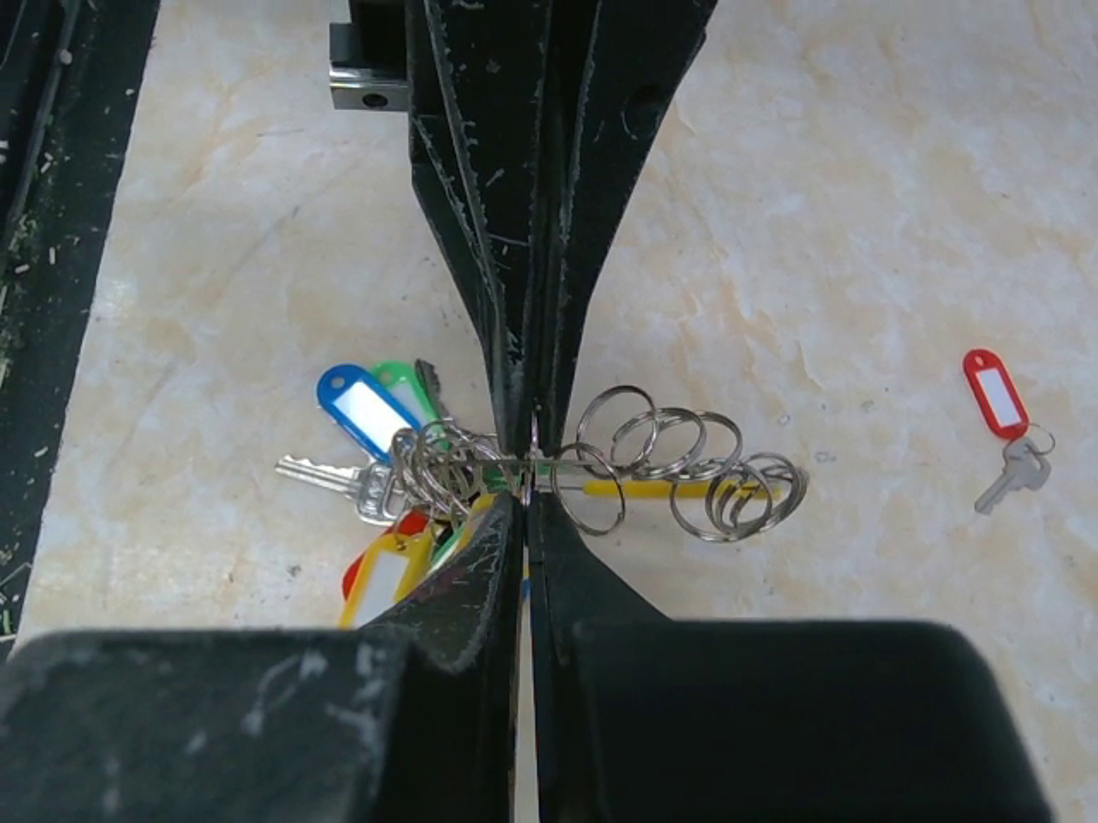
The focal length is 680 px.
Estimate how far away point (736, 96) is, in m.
0.362
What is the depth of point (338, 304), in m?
0.278
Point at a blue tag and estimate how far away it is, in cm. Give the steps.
Position in the image: (368, 412)
Endpoints: (344, 430), (384, 390)
Size in the image = √((384 − 344)² + (430 − 390)²) = 57 px
Physical size ≈ 2.1 cm
Distance = focal length × physical size / size in the image = 680 × 2.1 / 57 = 25.1 cm
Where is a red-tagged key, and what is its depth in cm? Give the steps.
Position in the image: (992, 386)
Endpoints: (975, 350), (1016, 437)
Size in the image = √((1016 − 975)² + (437 − 350)²) = 96 px
Physical size ≈ 4.7 cm
Distance = focal length × physical size / size in the image = 680 × 4.7 / 96 = 33.3 cm
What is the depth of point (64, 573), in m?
0.227
